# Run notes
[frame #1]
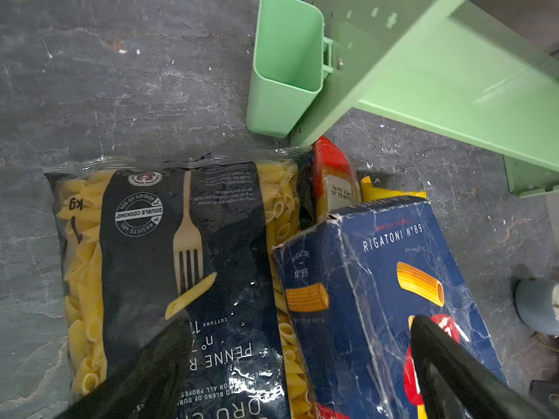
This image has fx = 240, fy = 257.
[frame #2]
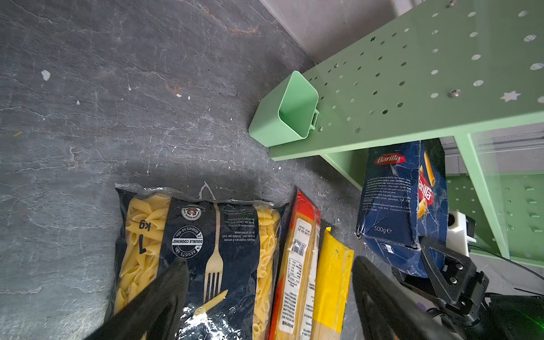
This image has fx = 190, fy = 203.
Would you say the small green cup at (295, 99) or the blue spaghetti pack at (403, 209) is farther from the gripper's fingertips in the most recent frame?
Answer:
The small green cup
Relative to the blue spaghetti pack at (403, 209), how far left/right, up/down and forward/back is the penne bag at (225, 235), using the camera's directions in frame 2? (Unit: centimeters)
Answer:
Left 20.8 cm, down 2.8 cm and back 0.0 cm
